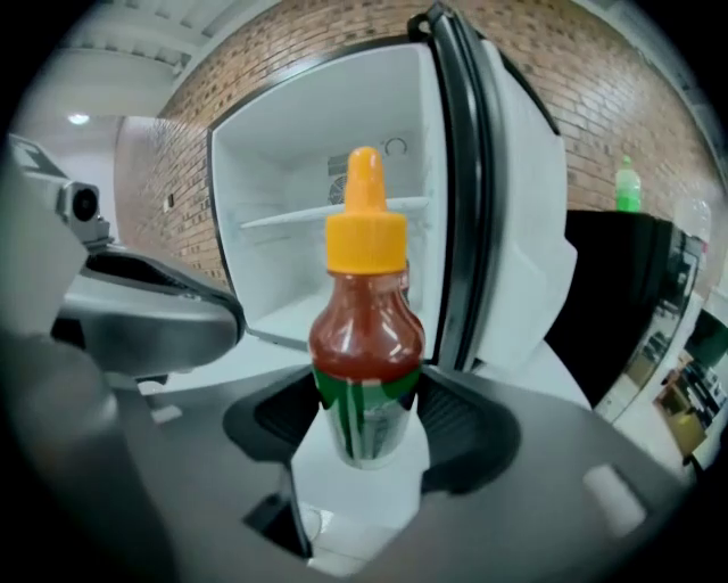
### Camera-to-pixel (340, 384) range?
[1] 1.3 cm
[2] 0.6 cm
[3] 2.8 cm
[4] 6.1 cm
4

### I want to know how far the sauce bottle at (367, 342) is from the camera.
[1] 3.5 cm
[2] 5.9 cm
2

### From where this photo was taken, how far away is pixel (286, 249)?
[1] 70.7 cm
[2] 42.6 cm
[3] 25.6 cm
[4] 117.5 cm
2

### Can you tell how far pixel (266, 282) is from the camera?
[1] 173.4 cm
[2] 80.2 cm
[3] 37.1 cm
3

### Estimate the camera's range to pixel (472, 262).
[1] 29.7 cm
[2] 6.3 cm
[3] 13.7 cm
3

